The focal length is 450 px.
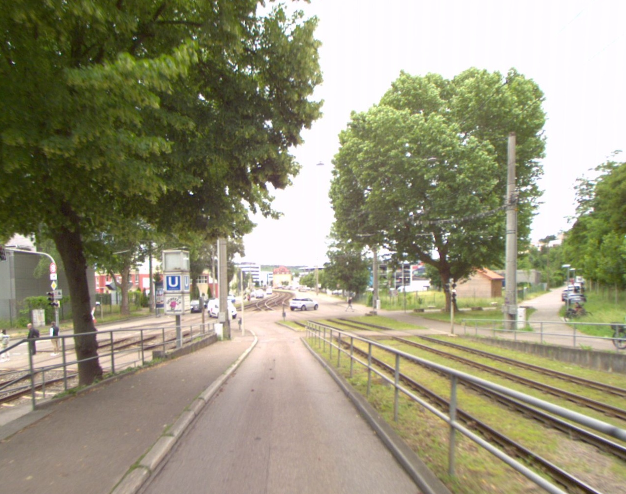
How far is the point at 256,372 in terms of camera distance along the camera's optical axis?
38.0 feet

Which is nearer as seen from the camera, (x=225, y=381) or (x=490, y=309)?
(x=225, y=381)

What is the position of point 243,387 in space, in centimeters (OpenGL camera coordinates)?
(-150, -297, -914)

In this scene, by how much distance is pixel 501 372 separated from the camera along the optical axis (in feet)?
49.5

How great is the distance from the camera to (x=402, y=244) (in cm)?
4034

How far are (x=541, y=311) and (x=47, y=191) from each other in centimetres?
4552

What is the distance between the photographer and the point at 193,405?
6770mm

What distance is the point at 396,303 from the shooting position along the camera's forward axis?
5743 centimetres

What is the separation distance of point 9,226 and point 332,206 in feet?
126

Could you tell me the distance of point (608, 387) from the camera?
12.7 m

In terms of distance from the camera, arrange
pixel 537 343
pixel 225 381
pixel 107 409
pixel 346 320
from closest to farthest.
pixel 107 409, pixel 225 381, pixel 537 343, pixel 346 320

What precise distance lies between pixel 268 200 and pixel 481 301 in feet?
168

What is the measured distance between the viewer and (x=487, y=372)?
49.8ft

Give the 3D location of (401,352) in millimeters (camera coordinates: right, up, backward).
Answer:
(3757, -4629, -19422)

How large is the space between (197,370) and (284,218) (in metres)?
4.76

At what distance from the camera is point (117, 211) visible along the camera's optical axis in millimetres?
9725

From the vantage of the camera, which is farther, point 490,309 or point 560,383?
point 490,309

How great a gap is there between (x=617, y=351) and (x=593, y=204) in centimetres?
6931

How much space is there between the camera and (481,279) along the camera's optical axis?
68.2m

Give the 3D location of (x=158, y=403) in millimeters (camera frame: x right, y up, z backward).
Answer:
(-2512, -2511, -6827)

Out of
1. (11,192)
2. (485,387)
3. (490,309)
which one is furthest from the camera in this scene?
(490,309)

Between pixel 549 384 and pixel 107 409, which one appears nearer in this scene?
pixel 107 409

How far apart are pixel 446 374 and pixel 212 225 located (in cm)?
963
